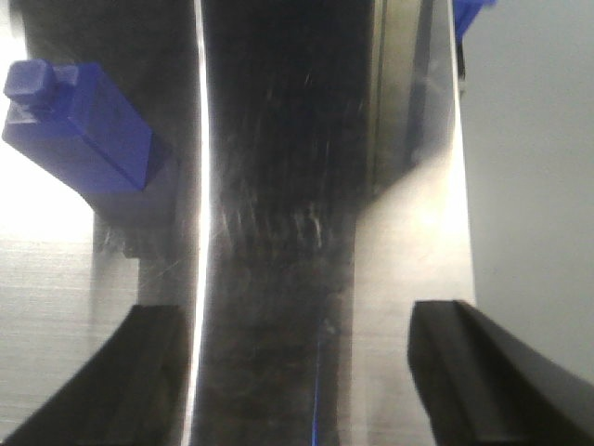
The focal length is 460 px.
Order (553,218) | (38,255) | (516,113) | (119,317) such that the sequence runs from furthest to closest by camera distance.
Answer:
(516,113) → (553,218) → (38,255) → (119,317)

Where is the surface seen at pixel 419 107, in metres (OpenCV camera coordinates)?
(0.078, -0.064, 0.291)

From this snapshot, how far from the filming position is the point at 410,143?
281 millimetres

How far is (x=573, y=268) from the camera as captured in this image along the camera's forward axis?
103.9 cm

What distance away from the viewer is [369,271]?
0.816 ft

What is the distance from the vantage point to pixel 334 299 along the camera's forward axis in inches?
9.68

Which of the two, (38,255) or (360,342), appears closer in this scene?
(360,342)

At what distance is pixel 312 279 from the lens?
0.252 meters

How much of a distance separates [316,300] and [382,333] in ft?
0.124

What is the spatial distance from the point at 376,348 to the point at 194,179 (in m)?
0.147

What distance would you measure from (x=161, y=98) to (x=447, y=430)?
0.283 metres

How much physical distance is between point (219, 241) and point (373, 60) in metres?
0.158

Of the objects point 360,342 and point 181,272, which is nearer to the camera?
point 360,342

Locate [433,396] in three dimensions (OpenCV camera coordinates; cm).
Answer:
(2.8, 3.8, 9.4)

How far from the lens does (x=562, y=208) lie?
3.579ft

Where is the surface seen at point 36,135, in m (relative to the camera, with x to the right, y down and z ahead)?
(-0.131, -0.037, 0.232)

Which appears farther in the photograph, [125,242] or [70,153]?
[125,242]

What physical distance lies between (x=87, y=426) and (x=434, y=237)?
21.4 centimetres

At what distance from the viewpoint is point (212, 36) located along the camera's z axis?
1.091ft

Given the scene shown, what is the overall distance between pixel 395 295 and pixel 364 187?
0.067 metres

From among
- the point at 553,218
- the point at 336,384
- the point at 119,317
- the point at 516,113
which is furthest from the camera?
the point at 516,113

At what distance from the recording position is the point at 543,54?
47.70 inches

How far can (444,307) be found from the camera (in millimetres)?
102
